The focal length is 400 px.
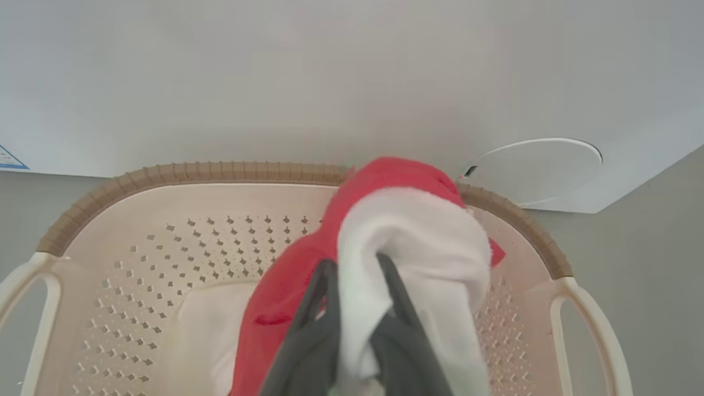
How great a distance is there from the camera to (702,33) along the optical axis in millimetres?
189

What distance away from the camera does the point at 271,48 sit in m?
0.208

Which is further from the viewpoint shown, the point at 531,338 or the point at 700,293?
the point at 700,293

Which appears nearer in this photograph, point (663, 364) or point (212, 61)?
point (212, 61)

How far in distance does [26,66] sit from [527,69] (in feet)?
0.910

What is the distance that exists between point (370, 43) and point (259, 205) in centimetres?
11.9

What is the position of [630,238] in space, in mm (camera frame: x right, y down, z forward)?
(284, 42, 402)

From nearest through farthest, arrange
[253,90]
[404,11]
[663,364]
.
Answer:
1. [404,11]
2. [253,90]
3. [663,364]

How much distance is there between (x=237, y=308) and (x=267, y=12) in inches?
8.22

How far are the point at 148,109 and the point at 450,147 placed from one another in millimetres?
205

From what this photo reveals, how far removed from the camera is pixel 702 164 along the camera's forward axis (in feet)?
1.515

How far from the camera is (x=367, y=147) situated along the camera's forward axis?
29.1 centimetres

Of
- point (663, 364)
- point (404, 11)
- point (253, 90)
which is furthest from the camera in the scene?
point (663, 364)

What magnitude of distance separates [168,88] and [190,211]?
0.075 metres

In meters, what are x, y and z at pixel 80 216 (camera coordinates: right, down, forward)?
(-0.148, 0.010, 0.218)

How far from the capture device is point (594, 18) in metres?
0.184

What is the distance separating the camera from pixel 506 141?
0.280 m

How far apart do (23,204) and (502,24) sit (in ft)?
1.308

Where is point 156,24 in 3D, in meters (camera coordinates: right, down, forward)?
(-0.095, -0.084, 0.195)

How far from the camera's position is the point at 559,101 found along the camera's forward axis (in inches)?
9.42

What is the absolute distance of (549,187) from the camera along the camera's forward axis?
1.120 feet

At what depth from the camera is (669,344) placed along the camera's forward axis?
35.8 centimetres
